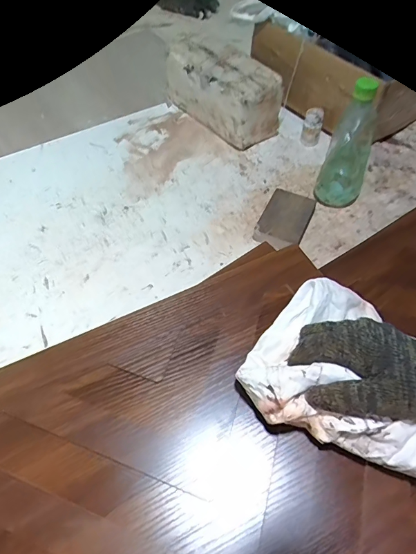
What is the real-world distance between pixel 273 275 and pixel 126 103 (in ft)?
1.894

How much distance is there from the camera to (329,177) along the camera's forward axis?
60.6cm

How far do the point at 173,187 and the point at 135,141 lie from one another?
153mm

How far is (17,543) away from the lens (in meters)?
0.310

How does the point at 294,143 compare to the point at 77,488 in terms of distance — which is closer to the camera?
the point at 77,488

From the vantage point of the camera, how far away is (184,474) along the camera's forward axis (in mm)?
341

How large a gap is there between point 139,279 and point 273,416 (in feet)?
1.003

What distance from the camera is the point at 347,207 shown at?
646 mm

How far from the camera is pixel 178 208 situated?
0.653 meters

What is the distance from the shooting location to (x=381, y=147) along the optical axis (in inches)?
29.58

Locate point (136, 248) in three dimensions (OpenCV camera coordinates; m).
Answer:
(-0.111, -0.044, 0.606)

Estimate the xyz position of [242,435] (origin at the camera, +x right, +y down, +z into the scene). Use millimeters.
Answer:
(32, 145, 357)

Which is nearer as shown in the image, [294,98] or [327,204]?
[327,204]

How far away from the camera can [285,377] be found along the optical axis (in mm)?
328

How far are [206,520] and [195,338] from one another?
16.3 centimetres

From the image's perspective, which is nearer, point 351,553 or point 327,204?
point 351,553

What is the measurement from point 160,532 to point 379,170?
64.3 cm

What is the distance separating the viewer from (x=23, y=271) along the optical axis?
22.99 inches

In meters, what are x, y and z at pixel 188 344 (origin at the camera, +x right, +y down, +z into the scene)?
(-0.020, 0.070, 0.410)

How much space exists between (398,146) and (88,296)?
0.625 metres

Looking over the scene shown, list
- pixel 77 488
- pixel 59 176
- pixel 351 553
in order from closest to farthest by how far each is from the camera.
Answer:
pixel 351 553 → pixel 77 488 → pixel 59 176

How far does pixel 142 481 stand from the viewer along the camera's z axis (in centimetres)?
33.9

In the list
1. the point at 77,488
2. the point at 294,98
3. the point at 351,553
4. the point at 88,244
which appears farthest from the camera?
the point at 294,98
